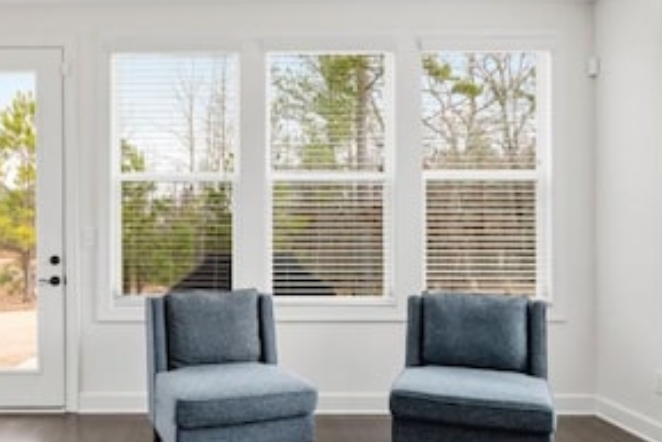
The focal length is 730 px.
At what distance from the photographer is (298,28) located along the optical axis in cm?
466

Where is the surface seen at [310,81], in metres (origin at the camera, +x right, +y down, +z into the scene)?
(-0.15, -0.90, 4.74)

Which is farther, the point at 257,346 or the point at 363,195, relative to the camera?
the point at 363,195

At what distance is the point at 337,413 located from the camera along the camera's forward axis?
184 inches

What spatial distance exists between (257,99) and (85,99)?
3.61ft

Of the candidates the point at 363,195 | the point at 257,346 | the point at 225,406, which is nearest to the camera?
the point at 225,406

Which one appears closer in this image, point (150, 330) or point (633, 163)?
point (150, 330)

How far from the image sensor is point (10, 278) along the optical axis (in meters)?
4.41

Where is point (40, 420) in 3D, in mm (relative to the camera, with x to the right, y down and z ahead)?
(-1800, 1233, 4279)

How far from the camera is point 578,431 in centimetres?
448

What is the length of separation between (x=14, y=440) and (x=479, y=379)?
8.27ft

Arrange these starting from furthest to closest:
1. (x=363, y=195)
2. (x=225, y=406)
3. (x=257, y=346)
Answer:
(x=363, y=195) → (x=257, y=346) → (x=225, y=406)

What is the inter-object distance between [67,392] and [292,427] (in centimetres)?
176

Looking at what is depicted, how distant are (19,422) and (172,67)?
2425 mm

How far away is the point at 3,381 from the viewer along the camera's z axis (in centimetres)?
440

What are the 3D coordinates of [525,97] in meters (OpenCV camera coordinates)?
(1.22, -0.80, 4.93)

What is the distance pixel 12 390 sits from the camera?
14.5 ft

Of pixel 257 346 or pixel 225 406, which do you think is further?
pixel 257 346

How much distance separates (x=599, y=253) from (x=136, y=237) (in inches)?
116

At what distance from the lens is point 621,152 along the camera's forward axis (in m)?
4.62

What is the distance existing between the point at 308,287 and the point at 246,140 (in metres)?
1.02

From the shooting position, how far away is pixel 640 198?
14.6 ft

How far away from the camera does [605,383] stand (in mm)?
4799
